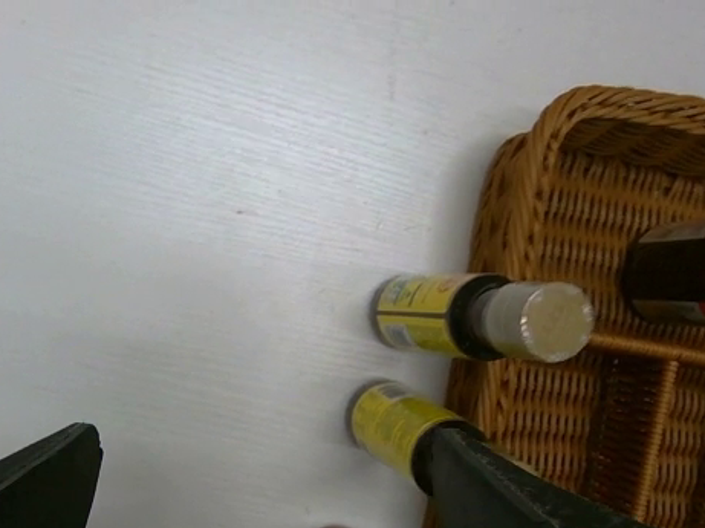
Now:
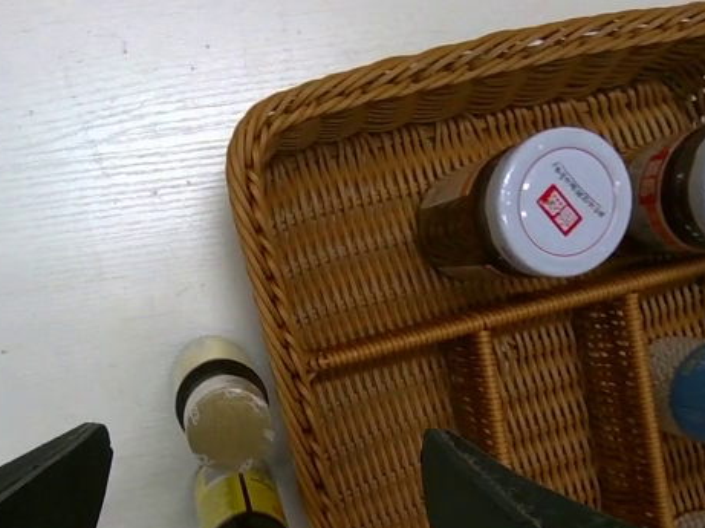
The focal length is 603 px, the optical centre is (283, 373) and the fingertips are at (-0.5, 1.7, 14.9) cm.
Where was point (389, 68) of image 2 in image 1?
[690, 105]
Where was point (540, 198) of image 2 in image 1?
out of view
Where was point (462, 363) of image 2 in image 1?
[628, 386]
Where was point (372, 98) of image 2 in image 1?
[668, 124]
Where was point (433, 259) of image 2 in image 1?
[633, 289]
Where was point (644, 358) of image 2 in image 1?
out of view
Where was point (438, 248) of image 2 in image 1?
[648, 279]
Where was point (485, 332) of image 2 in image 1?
[676, 363]
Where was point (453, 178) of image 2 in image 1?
[683, 225]
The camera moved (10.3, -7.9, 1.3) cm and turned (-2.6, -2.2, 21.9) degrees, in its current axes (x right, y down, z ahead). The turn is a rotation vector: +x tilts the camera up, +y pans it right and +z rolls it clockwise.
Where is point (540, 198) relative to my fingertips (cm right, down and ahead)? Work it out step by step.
In image 1: out of view, so can't triangulate
Depth: about 24.6 cm
Right of the camera = (x - centre x) * depth / focal length = (540 - 283) * 24.6 / 603 = 10.5 cm
Down from the camera = (y - centre y) * depth / focal length = (198 - 373) * 24.6 / 603 = -7.1 cm
From the fingertips = (right, down, depth) - fingertips = (10.5, -7.1, 24.6) - (-0.5, 1.7, 14.9) = (11.0, -8.8, 9.7) cm
Between the fingers? no
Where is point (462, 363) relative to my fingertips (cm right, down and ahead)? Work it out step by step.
In image 1: (628, 386)
Lens distortion: small
With the camera's turn undone = (628, 386) rotated by (2.6, 2.2, -21.9) degrees = (635, 222)
Shift in x = 635 - 462 = 173 px
Pixels from centre = 635 - 283 = 352 px
Depth = (focal length * move right - pixels from centre * move ahead) / shift = (603 * 10.3 - 352 * 1.3) / 173 = (6210.9 - 457.6) / 173 = 5753.3 / 173 = 33.3 cm
Right of the camera = (x - centre x) * depth / focal length = (462 - 283) * 33.3 / 603 = 9.9 cm
Down from the camera = (y - centre y) * depth / focal length = (363 - 373) * 33.3 / 603 = -0.6 cm
From the fingertips = (right, down, depth) - fingertips = (9.9, -0.6, 33.3) - (-0.5, 1.7, 14.9) = (10.4, -2.3, 18.4) cm
Between the fingers? no
